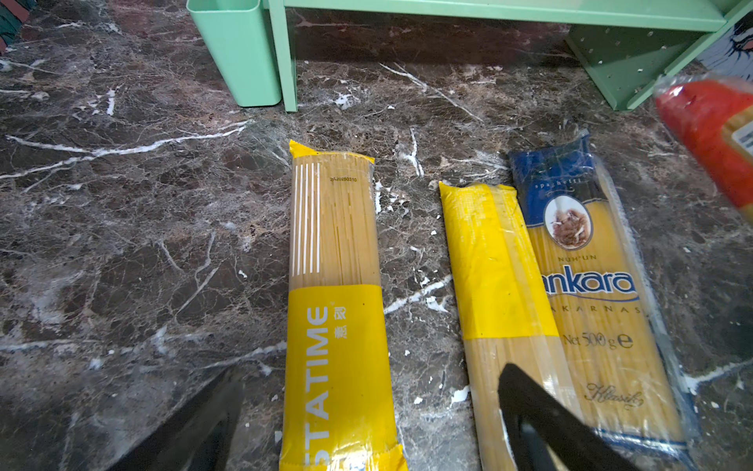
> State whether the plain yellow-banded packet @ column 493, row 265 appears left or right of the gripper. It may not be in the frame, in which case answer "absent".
Right.
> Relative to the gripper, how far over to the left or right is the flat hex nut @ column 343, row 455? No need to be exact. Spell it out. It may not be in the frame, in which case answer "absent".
absent
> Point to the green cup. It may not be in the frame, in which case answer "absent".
column 236, row 53
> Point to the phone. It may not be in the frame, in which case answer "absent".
absent
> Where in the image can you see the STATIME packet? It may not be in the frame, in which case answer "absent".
column 333, row 244
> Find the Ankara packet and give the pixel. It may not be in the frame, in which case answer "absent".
column 590, row 285
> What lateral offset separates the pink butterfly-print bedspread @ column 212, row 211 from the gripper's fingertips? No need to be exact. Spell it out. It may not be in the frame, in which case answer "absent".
absent
